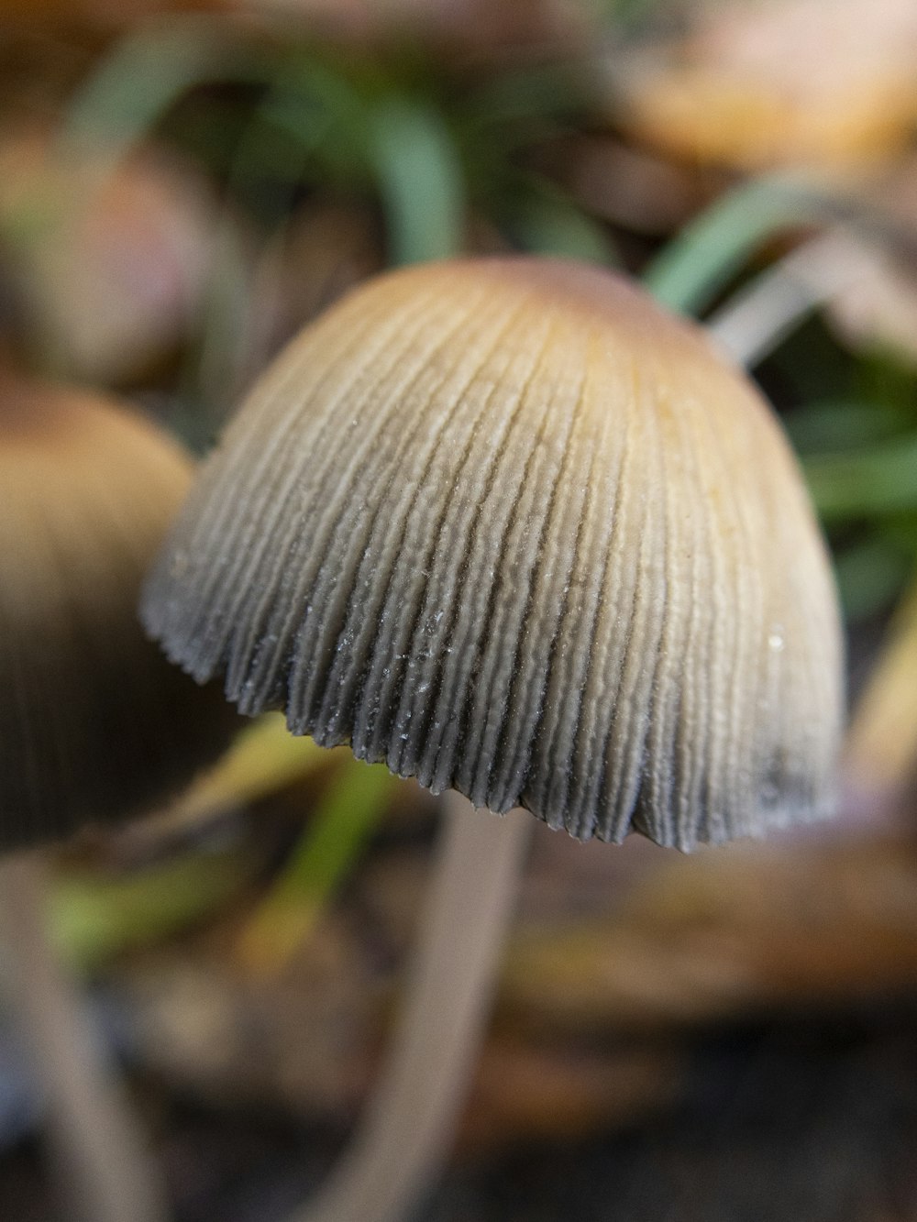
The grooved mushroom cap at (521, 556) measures 2.4 cm across.
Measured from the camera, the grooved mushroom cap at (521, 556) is 6.1 cm away.
